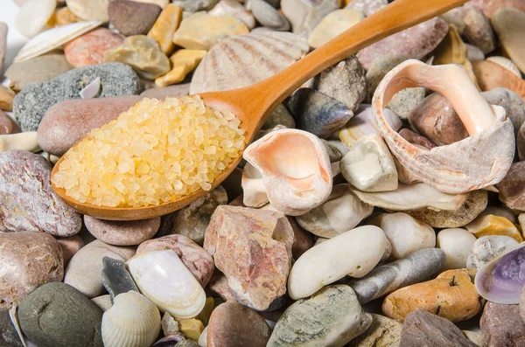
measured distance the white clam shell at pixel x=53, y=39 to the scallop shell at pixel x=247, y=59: 7.3 cm.
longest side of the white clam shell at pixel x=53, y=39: 3.4 cm.
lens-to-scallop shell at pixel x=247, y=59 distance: 25.8 cm.
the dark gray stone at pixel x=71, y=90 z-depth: 25.6 cm.
